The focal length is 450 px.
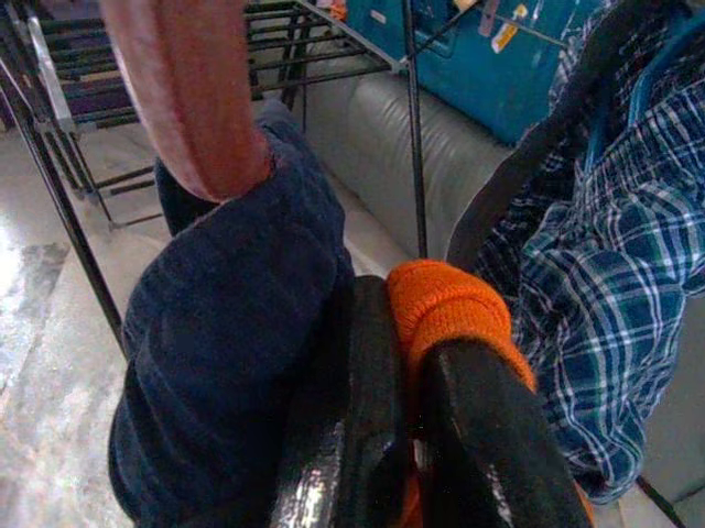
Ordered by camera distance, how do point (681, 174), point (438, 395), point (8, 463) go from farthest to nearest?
1. point (8, 463)
2. point (681, 174)
3. point (438, 395)

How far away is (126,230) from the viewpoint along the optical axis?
1.010 metres

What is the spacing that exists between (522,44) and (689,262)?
52.6 centimetres

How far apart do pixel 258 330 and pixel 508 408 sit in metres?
0.038

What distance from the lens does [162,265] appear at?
71 mm

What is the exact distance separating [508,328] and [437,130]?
2.509 ft

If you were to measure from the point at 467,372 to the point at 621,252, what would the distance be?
0.698 feet

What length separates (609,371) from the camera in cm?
22.3

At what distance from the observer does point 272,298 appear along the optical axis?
0.227 ft

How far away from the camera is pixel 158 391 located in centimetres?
7.3

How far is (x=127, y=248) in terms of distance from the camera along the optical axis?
97.6cm

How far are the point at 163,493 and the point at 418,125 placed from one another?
2.496 ft

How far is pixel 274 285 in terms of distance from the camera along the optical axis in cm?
7.0

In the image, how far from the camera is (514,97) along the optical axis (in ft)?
2.242

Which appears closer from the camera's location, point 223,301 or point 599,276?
point 223,301

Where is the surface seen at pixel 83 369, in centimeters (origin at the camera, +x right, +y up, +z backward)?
(-49.7, -19.7, -80.7)

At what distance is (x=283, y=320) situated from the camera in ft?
0.228

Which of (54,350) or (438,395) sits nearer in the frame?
(438,395)

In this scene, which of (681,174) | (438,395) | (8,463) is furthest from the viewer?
(8,463)

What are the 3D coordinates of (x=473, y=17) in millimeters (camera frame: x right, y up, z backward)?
(179, 376, -687)

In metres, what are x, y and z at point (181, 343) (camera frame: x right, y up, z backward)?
(-0.028, -0.013, -0.071)
